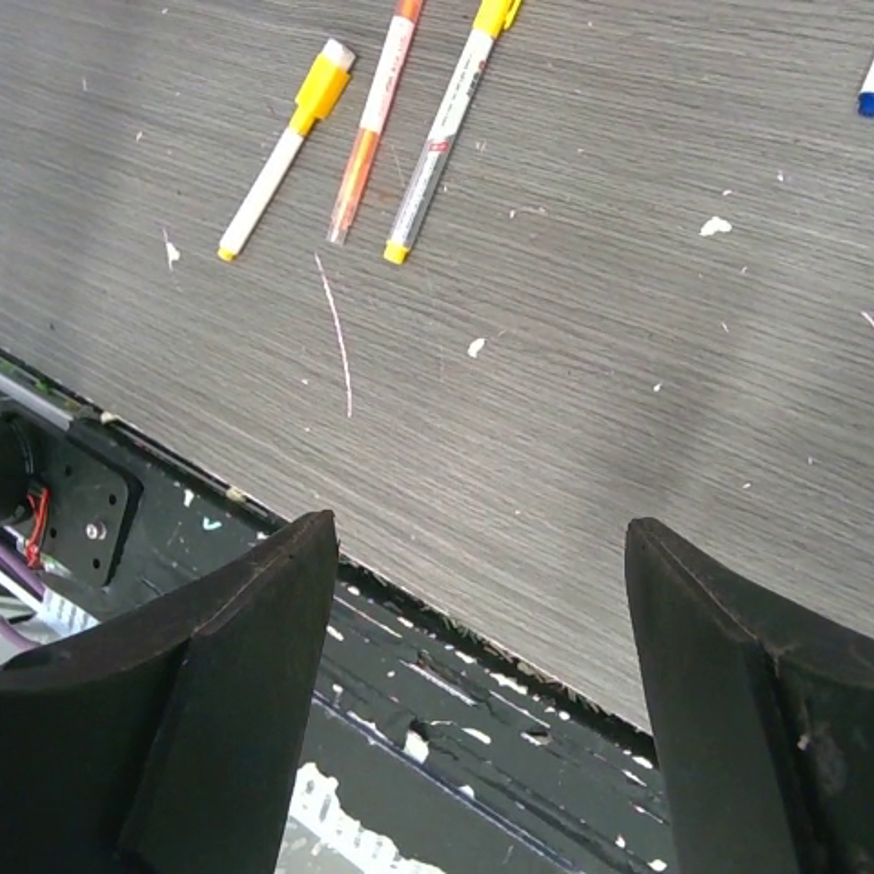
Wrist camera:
> Viewed from the camera, which direction does the yellow pen cap at (x=326, y=81) move if it trades places with the blue cap at (x=873, y=104): left or right?
1. right
2. left
1
> Suppose a fan blew on the blue cap at (x=873, y=104) from the side that faces the centre of the picture. Which way would it get pushed, right or left?
1. left
2. right
2
